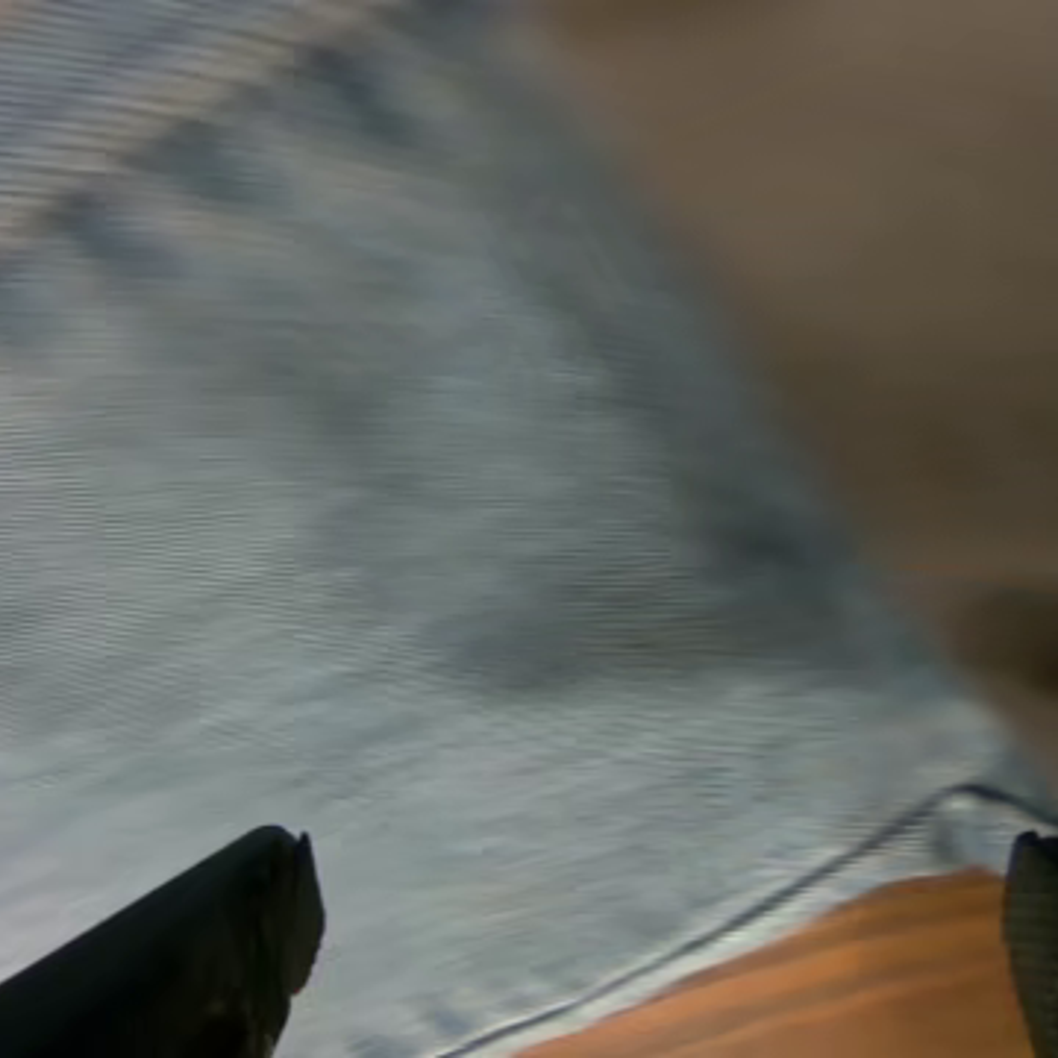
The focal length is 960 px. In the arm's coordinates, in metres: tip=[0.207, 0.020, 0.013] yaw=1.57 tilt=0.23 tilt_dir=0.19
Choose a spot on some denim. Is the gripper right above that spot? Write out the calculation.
Denim: at (280, 515)
Going straight down, the gripper lands at: (652, 696)
Offset right in the image ~ -0.037 m
Offset up in the image ~ 0.027 m
Image right, in the arm's axes = (cos(yaw), sin(yaw)) = (cos(1.57), sin(1.57)) = (0.001, 1.000)
Image up, in the arm's axes = (-sin(yaw), cos(yaw)) = (-1.000, 0.001)
Move = offset right * image right + offset up * image up = -0.037 * (0.001, 1.000) + 0.027 * (-1.000, 0.001) = (-0.027, -0.037) m
Goal = tip + move = (0.207, 0.020) + (-0.027, -0.037) = (0.180, -0.017) m
Distance to move = sqrt((-0.027)**2 + (-0.037)**2) = 0.046 m
Lined up (within 0.02 m)? 0.046 >= 0.02, so no
